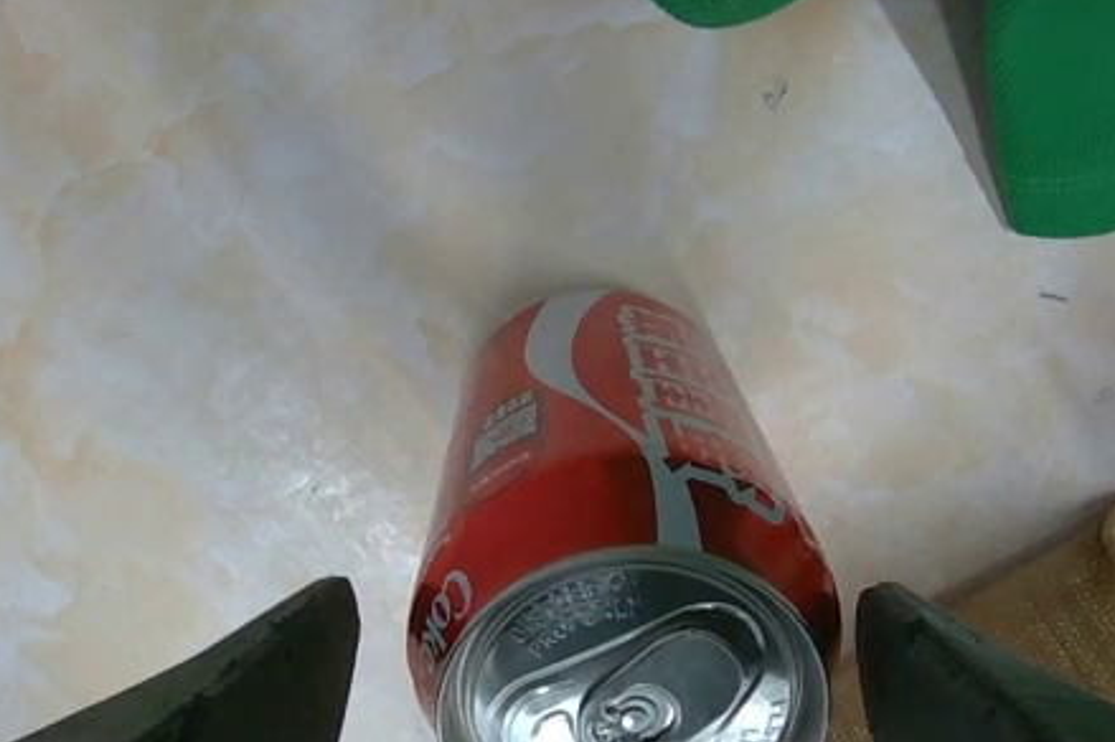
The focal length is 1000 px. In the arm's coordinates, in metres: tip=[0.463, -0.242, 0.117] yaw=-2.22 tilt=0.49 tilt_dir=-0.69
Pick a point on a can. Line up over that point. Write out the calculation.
Can: at (628, 608)
Where the gripper would land: (608, 609)
Gap right in the picture ≈ 0.002 m
Gap up in the picture ≈ 0.010 m
Picture right, in the arm's axes = (cos(yaw), sin(yaw)) = (cos(-2.22), sin(-2.22)) = (-0.605, -0.797)
Picture up, in the arm's axes = (-sin(yaw), cos(yaw)) = (0.797, -0.605)
Move = gap right · picture right + gap up · picture up = 0.002 · (-0.605, -0.797) + 0.010 · (0.797, -0.605) = (0.007, -0.008) m
Target = tip + move = (0.463, -0.242) + (0.007, -0.008) = (0.470, -0.250) m
Length of the move = √(0.007² + (-0.008)²) = 0.011 m
Lined up already (within 0.02 m)? 0.011 < 0.02, so yes
